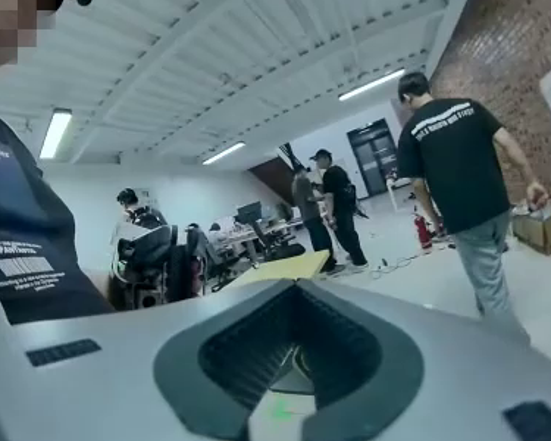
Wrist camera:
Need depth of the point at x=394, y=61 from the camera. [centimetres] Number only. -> 303.8
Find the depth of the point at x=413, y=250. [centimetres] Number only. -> 264.6
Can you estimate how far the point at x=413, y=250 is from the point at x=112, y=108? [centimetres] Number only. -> 418.7
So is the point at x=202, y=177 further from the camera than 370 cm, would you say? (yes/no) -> yes
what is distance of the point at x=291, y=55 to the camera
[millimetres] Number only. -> 2416
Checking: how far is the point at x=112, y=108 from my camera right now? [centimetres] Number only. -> 214.3
